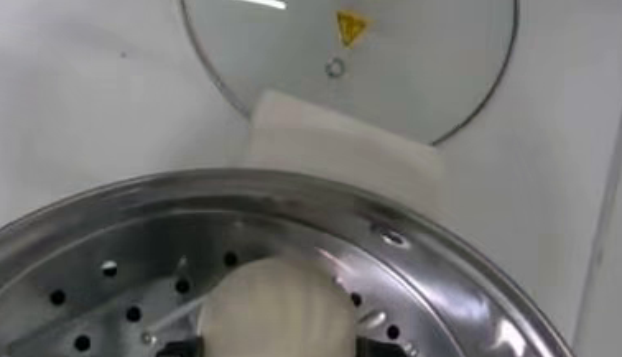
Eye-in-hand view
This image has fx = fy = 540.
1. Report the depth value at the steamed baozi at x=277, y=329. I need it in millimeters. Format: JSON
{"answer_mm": 231}
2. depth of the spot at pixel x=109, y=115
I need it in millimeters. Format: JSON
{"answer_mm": 384}
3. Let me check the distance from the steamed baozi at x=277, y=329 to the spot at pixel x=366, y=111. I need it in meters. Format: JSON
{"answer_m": 0.245}
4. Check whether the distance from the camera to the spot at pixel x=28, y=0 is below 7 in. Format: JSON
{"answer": false}
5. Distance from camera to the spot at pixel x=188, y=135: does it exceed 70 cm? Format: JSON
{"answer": false}
